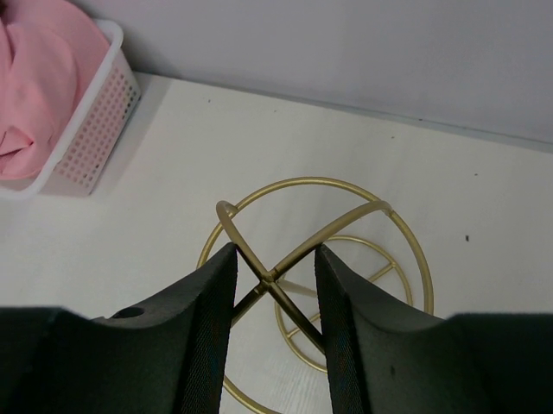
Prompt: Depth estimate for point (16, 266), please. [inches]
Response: Point (16, 266) sits about 19.3 in away.

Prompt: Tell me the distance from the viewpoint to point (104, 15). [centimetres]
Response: Its depth is about 45.2 cm.

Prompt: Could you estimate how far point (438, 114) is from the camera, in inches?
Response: Point (438, 114) sits about 15.4 in away.

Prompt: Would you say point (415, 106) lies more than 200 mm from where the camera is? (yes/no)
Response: Yes

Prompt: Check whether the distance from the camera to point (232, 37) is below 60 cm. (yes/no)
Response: Yes

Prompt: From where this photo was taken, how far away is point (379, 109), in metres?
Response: Close to 0.428 m.

